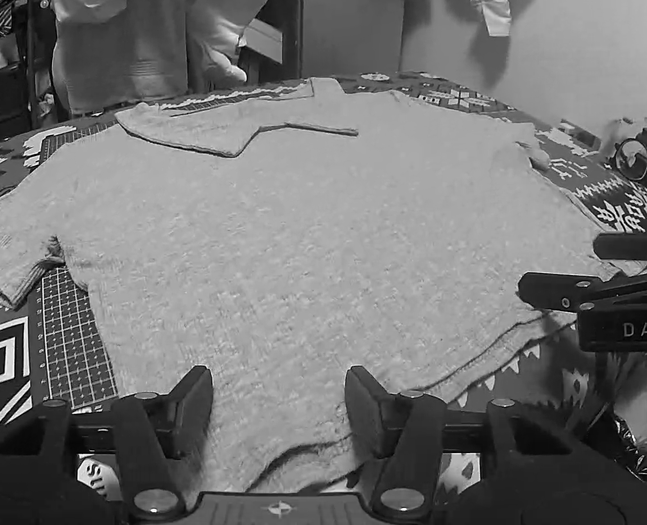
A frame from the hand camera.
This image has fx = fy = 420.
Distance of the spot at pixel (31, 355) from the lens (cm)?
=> About 16.5 cm from the camera.
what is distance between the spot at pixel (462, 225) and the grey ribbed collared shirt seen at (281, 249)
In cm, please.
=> About 12.8 cm.
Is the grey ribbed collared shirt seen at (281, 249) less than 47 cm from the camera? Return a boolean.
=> True
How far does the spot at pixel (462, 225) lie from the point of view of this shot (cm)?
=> Maybe 27.9 cm.
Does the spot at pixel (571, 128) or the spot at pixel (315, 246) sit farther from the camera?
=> The farther one is the spot at pixel (571, 128).
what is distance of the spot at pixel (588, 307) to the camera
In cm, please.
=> Roughly 15.8 cm.
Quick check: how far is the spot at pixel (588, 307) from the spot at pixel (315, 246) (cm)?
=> My estimate is 15.5 cm.
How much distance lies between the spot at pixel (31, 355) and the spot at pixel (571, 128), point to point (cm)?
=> Looks like 152.0 cm.
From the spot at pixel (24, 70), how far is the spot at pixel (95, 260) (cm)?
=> About 156.0 cm apart.
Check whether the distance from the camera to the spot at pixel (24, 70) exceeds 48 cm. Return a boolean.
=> True
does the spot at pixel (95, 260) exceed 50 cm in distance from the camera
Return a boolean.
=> False
